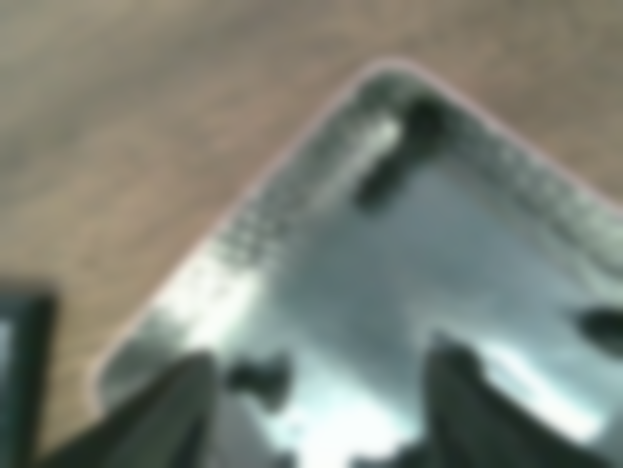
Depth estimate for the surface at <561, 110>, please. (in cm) 16.4 centimetres
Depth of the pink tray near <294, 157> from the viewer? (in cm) 14.4 centimetres
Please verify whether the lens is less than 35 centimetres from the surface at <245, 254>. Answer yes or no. yes
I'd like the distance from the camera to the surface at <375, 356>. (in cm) 16.9 centimetres
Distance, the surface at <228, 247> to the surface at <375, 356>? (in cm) 7.7 centimetres
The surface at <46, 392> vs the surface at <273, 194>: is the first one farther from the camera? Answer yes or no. yes
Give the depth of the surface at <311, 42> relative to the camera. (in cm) 20.3 centimetres
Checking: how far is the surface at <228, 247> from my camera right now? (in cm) 15.9 centimetres
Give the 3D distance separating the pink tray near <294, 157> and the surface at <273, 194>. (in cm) 1.8 centimetres
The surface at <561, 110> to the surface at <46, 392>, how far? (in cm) 28.9 centimetres
